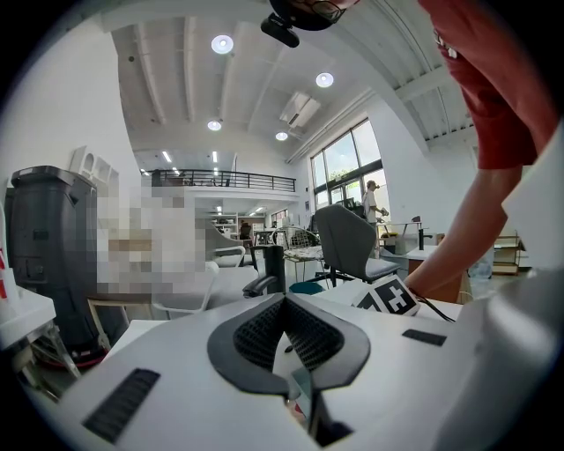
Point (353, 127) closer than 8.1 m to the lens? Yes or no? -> yes
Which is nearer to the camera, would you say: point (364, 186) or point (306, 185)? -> point (364, 186)
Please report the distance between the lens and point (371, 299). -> 0.14 m
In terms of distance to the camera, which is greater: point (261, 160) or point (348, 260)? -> point (261, 160)
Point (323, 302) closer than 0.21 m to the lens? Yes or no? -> yes
